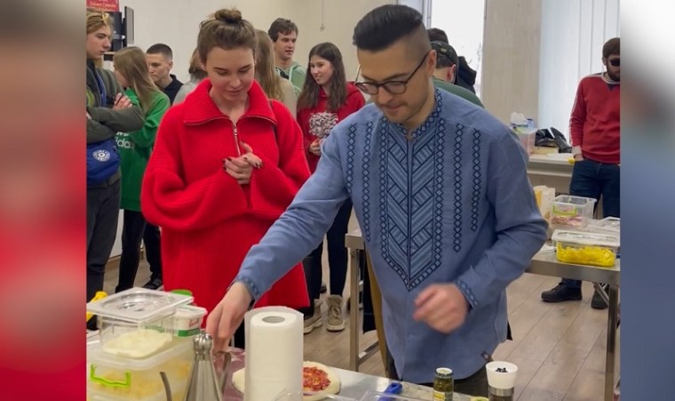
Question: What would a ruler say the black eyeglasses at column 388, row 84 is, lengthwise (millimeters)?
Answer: Around 176 mm, longest side.

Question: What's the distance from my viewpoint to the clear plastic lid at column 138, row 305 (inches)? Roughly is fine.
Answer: It's about 93 in away.

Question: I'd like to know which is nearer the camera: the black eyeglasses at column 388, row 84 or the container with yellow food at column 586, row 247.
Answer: It's the black eyeglasses.

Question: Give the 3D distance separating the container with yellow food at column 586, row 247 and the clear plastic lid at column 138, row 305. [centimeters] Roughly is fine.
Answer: Looks like 171 cm.

